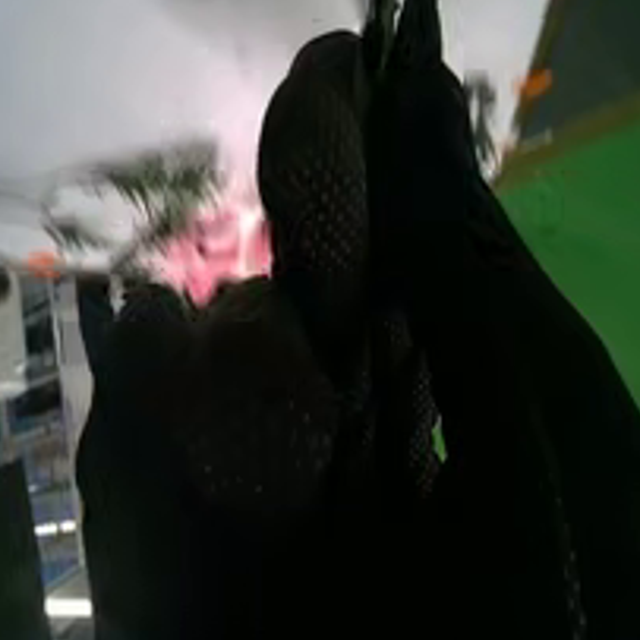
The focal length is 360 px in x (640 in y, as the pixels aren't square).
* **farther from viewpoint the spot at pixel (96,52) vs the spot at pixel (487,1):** spot at pixel (487,1)
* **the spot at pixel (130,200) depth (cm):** 20.3
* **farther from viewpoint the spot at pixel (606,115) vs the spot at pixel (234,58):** spot at pixel (606,115)
